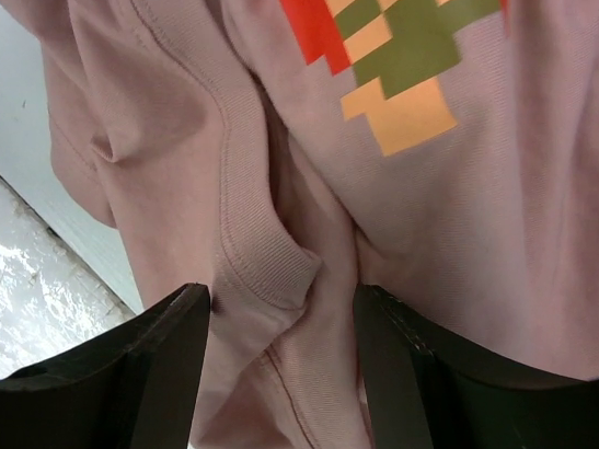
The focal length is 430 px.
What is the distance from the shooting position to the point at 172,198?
0.176m

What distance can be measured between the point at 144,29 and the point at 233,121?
0.041 meters

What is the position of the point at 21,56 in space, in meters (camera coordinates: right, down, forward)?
(-0.134, -0.081, 0.202)

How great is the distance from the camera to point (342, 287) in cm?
14.7

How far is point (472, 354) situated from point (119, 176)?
0.148 meters

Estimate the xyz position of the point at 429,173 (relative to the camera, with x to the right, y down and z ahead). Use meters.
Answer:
(0.034, -0.013, 0.114)

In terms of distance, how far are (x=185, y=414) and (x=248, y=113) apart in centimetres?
9.4

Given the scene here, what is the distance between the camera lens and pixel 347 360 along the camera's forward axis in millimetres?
153

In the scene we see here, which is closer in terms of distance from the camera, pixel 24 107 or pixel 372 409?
pixel 372 409

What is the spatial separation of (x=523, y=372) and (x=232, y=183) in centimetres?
10.0

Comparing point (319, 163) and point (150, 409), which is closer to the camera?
point (150, 409)

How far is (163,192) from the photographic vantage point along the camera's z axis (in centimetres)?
17.6

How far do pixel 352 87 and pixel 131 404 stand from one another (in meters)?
0.095

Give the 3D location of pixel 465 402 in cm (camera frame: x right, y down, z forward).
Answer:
(2.3, 2.5, 6.1)

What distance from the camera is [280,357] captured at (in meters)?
0.166

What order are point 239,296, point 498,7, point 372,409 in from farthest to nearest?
point 239,296, point 372,409, point 498,7

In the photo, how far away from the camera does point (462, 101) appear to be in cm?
10.3

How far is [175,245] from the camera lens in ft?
0.599

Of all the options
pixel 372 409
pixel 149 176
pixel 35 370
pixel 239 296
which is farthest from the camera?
pixel 149 176

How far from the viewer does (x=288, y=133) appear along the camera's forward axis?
0.469 feet

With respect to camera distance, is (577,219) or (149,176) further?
(149,176)

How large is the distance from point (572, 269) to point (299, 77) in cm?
11.7

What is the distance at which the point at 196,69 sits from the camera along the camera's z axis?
5.65 inches
